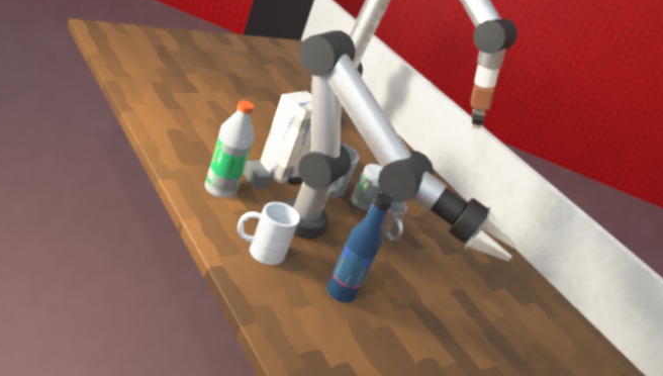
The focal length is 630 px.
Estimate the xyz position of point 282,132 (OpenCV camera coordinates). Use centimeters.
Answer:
(-11.0, -12.4, 142.7)

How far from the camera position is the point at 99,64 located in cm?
164.5

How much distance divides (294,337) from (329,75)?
47.5 centimetres

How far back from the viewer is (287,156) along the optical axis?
1433 millimetres

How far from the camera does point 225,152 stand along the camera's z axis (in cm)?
129.6

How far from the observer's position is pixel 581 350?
133.6cm

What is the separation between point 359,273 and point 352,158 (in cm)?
41.1

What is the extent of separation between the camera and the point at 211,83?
1.766m

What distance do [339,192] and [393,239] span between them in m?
0.192

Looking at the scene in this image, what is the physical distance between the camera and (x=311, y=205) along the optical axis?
1308mm

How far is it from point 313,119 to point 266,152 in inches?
10.73

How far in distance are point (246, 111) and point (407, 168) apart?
0.360 metres

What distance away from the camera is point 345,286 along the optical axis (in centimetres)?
119.1

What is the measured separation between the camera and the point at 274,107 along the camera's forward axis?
1.773 meters

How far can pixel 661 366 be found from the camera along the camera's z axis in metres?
1.310

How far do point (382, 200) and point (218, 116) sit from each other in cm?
67.6

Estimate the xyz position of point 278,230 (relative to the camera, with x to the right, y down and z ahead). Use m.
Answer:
(-0.099, 0.080, 1.187)

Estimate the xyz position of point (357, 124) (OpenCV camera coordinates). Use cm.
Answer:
(4.8, -11.7, 117.2)
